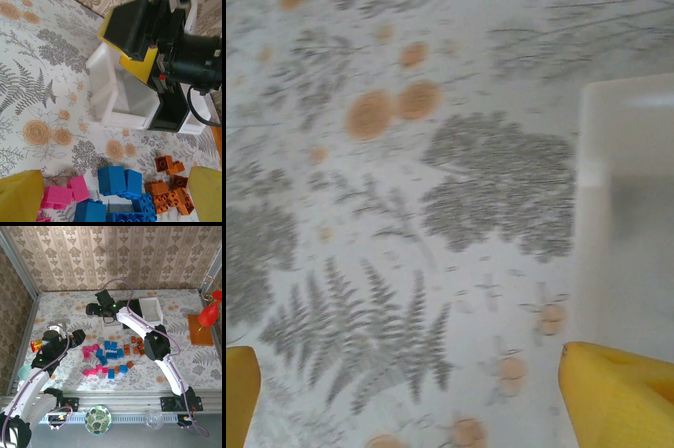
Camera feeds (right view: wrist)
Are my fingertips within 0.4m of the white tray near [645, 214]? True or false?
true
